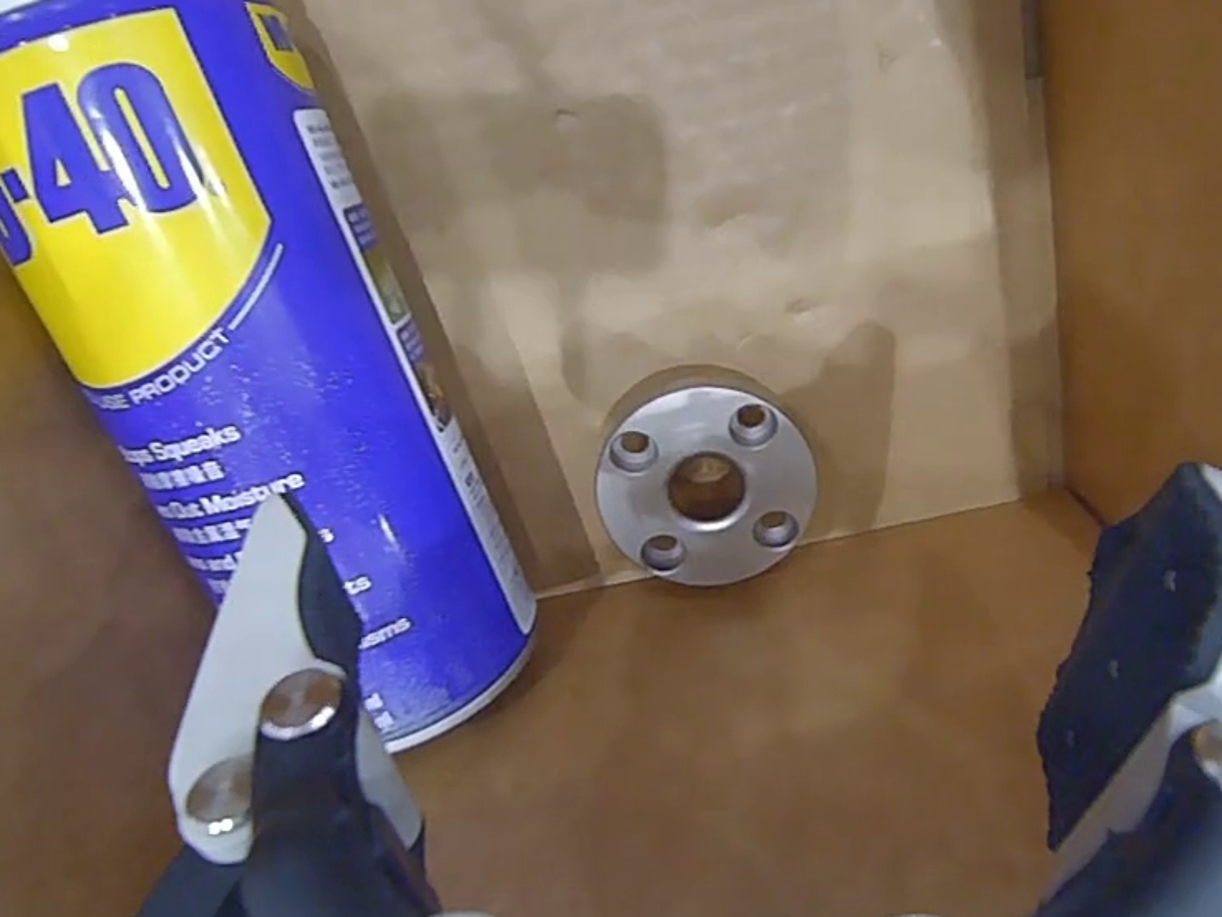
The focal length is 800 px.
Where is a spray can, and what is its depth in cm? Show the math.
Location: (208, 277)
Opposite edges: (51, 339), (350, 168)
Apparent span = √((350 - 51)² + (339 - 168)²) = 344 px
Physical span ≈ 6.3 cm
Depth = focal length · physical span / apparent span = 800 · 6.3 / 344 = 14.7 cm
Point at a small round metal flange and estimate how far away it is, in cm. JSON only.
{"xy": [703, 494], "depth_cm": 20.5}
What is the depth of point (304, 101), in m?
0.15
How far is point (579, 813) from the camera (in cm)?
16.1
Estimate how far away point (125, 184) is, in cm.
12.8
